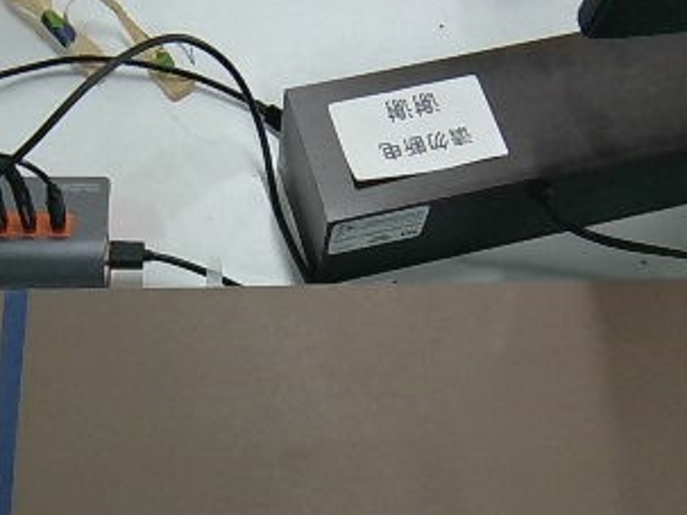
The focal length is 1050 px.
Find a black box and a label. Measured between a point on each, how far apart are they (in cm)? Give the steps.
Black box: pixel (622, 128), depth ≈ 52.7 cm
Label: pixel (425, 128), depth ≈ 52.2 cm
Gap in the image plane ≈ 10.0 cm
Depth gap = 52.7 − 52.2 = 0.5 cm
Straight-line distance = √(gap in the image plane² + depth gap²) = √(10.0² + 0.5²) = 10.0 cm
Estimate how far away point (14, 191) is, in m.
0.519
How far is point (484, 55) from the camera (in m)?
0.541
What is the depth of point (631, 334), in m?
0.445
